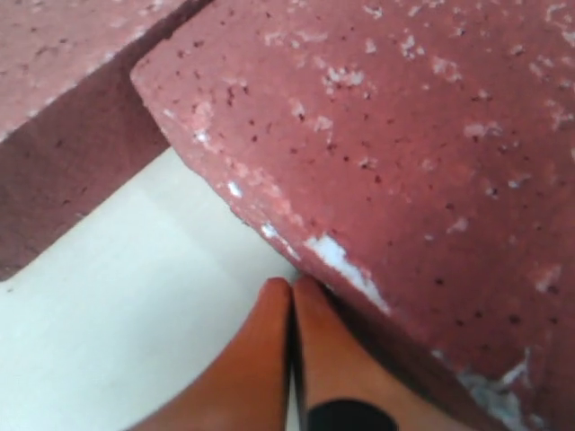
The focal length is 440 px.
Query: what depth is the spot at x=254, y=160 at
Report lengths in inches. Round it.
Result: ~4 in
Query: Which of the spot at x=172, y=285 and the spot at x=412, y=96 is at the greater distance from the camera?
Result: The spot at x=172, y=285
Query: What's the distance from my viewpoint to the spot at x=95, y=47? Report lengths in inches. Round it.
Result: ~4 in
